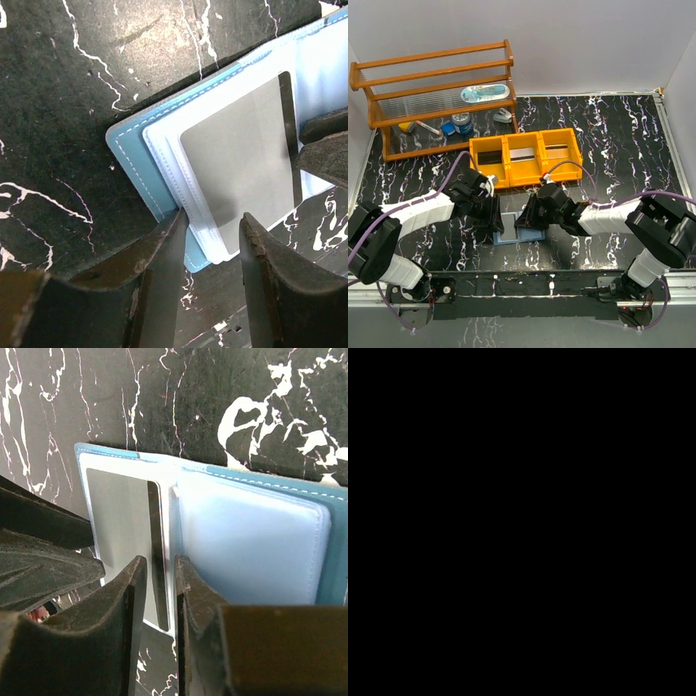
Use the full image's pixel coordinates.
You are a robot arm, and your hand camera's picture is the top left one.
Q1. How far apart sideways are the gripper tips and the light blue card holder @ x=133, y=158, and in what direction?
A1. 28mm left

